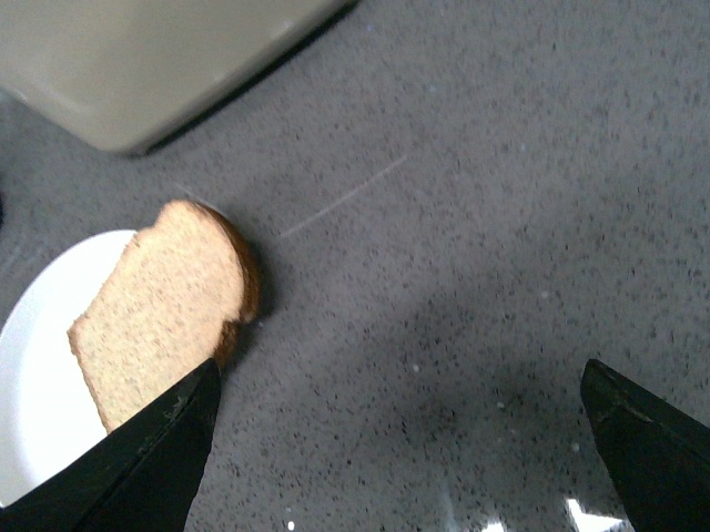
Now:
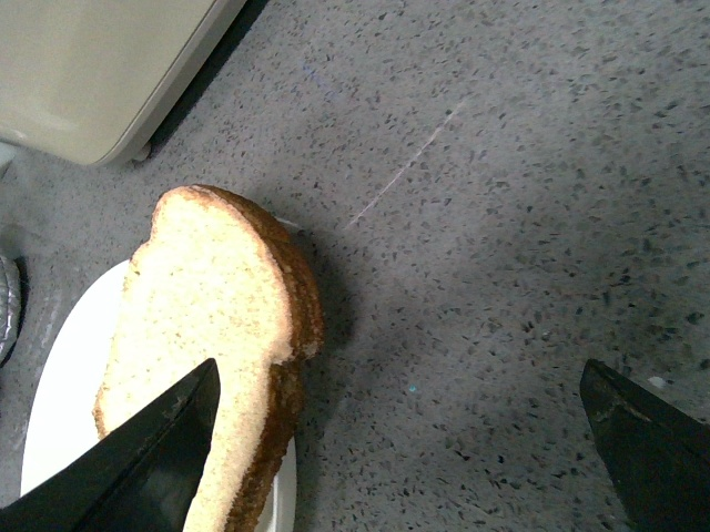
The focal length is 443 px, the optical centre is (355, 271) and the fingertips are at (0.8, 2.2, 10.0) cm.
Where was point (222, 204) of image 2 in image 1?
[213, 221]
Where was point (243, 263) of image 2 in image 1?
[219, 259]
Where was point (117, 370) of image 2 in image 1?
[100, 306]
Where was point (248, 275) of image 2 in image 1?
[220, 267]
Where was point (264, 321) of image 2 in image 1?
[225, 296]
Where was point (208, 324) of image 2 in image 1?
[185, 289]
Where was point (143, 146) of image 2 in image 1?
[146, 146]
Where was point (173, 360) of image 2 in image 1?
[152, 306]
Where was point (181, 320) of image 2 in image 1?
[164, 283]
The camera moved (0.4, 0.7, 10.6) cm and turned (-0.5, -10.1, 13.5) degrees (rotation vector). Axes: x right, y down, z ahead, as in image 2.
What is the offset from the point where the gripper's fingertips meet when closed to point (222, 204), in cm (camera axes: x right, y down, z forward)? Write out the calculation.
Same point in image 1: (213, 221)
Lens distortion: small
Corrected for the turn = (213, 221) rotated by (0.5, 10.1, -13.5) degrees = (287, 243)
Parallax in x = 287 - 222 = 65 px
Pixels from centre = 287 - 355 = -68 px
Depth = (focal length * move right - pixels from centre * move ahead) / parallax = (443 * 0.4 - (-68) * 10.6) / 65 = (177.2 - (-720.8)) / 65 = 898 / 65 = 13.8 cm
Right of the camera = (x - centre x) * depth / focal length = (222 - 355) * 13.8 / 443 = -4.1 cm
Down from the camera = (y - centre y) * depth / focal length = (204 - 271) * 13.8 / 443 = -2.1 cm
Offset = (right, down, depth) - fingertips = (-4.1, -2.1, 13.8) - (0.8, 2.2, 10.0) = (-4.9, -4.3, 3.8) cm
Between the fingers? no
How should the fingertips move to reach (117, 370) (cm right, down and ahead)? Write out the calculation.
Same point in image 1: (100, 306)
Lens distortion: small
Corrected for the turn = (100, 306) rotated by (0.5, 10.1, -13.5) degrees = (208, 345)
Parallax in x = 208 - 117 = 91 px
Pixels from centre = 208 - 355 = -147 px
Depth = (focal length * move right - pixels from centre * move ahead) / parallax = (443 * 0.4 - (-147) * 10.6) / 91 = (177.2 - (-1558.2)) / 91 = 1735.4 / 91 = 19.1 cm
Right of the camera = (x - centre x) * depth / focal length = (117 - 355) * 19.1 / 443 = -10.3 cm
Down from the camera = (y - centre y) * depth / focal length = (370 - 271) * 19.1 / 443 = 4.3 cm
Offset = (right, down, depth) - fingertips = (-10.3, 4.3, 19.1) - (0.8, 2.2, 10.0) = (-11.1, 2.1, 9.1) cm
Between the fingers? no
